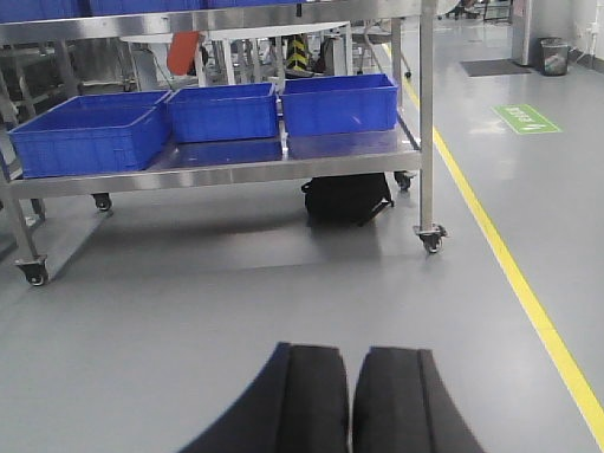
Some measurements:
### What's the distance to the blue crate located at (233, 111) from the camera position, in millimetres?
2237

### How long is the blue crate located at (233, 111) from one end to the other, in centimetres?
40.2

